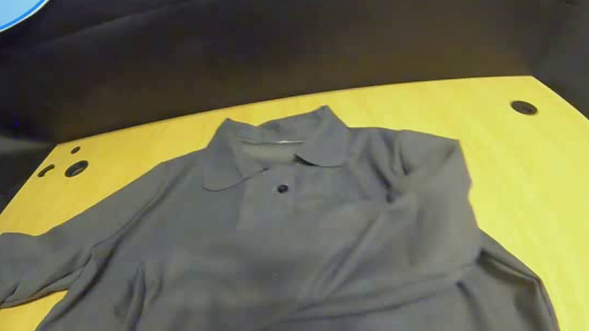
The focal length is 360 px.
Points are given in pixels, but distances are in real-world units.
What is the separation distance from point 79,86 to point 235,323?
51.5 centimetres

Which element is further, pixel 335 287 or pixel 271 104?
pixel 271 104

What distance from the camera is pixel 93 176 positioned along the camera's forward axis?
0.539 meters

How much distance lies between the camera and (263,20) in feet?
1.626

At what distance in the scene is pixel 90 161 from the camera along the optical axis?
1.909 feet

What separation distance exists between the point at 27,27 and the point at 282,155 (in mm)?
463

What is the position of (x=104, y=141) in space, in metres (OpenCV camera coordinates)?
(-0.382, -0.062, 0.631)

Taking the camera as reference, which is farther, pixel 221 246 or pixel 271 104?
pixel 271 104

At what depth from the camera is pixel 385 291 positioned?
0.282m

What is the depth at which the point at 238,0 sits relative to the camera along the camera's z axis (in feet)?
1.508

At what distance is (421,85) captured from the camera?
642 millimetres

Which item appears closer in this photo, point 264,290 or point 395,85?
point 264,290

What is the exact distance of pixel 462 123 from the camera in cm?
52.8

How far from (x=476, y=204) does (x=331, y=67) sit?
354 millimetres

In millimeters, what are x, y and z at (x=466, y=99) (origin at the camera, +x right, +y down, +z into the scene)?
(332, -140, 585)

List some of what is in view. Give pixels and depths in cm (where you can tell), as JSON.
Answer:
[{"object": "wooden table", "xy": [587, 206]}, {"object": "grey long-sleeved polo shirt", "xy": [315, 262], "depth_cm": 31.9}]

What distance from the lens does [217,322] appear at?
27.3 centimetres

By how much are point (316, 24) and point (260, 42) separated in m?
0.097
